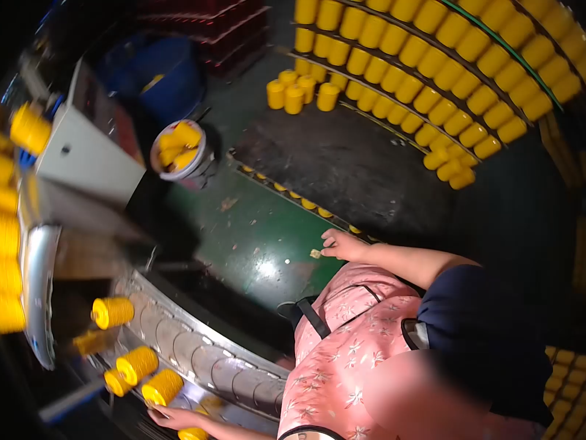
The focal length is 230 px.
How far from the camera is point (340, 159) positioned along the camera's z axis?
3.453 ft

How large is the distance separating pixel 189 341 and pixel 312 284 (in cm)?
83.1

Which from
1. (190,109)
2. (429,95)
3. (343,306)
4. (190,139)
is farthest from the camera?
(190,109)

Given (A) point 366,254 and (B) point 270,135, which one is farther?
(B) point 270,135

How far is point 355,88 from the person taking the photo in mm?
1023

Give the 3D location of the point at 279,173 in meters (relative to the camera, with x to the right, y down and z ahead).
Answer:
(-0.064, -0.216, 1.040)

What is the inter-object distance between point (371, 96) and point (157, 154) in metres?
1.185

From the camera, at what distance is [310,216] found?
132.1 cm

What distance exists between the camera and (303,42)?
88.5cm

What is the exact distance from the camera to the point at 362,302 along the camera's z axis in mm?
405

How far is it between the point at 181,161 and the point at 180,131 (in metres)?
0.170

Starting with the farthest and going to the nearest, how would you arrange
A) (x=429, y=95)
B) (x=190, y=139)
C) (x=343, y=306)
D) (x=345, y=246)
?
(x=190, y=139)
(x=429, y=95)
(x=345, y=246)
(x=343, y=306)

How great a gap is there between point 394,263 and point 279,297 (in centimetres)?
98.6

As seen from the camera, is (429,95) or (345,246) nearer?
(345,246)

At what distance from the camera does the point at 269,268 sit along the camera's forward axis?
1.307 m

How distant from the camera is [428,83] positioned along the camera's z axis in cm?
74.8

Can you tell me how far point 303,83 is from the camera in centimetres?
96.9

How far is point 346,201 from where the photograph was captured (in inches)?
39.52

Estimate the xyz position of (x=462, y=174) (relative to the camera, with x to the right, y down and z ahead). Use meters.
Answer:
(0.896, -0.249, 0.932)

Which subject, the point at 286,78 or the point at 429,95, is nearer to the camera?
the point at 429,95

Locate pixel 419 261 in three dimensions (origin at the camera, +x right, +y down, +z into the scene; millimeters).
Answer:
(217, 73, 340)

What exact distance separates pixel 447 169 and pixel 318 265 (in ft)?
3.041

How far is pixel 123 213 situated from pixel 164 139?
0.474 metres
